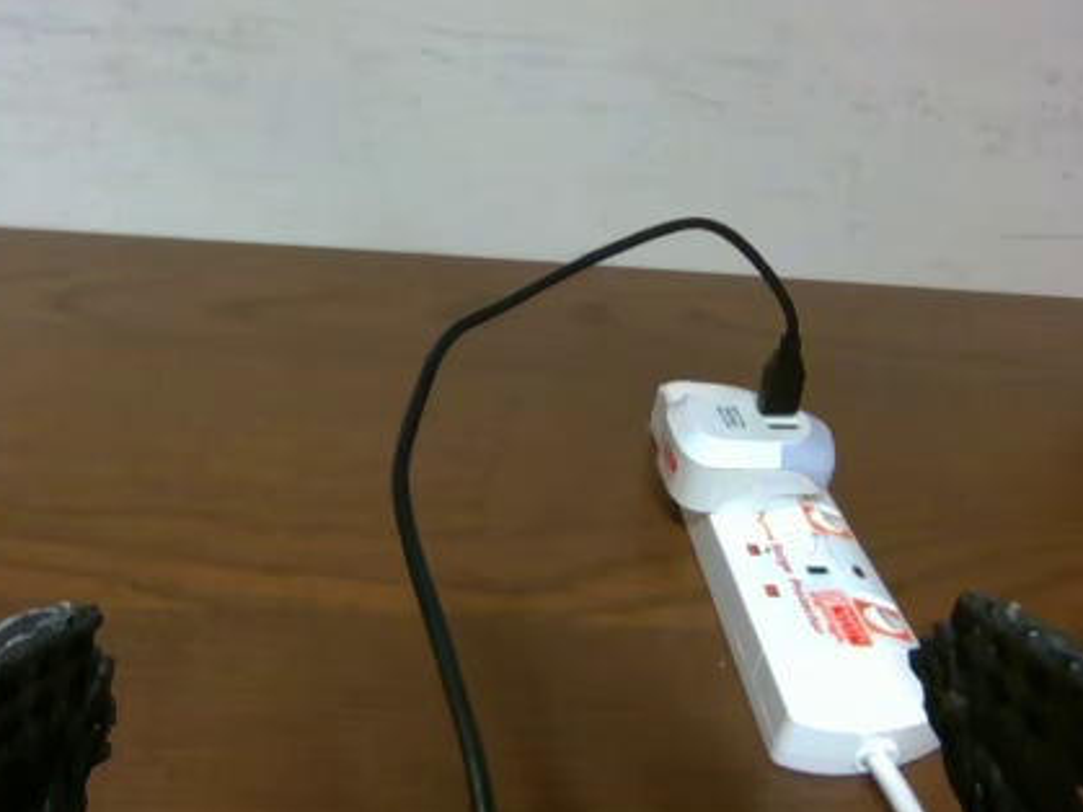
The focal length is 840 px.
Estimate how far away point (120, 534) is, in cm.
35.5
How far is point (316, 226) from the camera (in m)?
0.61
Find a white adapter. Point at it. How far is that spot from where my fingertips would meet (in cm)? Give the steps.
Where the fingertips would meet: pixel (494, 684), depth ≈ 9.5 cm
White adapter: pixel (823, 637), depth ≈ 30.1 cm
Ahead = object depth - fingertip depth = 30.1 - 9.5 = 20.6 cm
Right of the fingertips ≈ 11.8 cm
Down from the fingertips ≈ 5.9 cm
Total distance = √(ahead² + right² + down²) = √(20.6² + 11.8² + 5.9²) = 24.5 cm
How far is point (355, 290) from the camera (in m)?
0.58
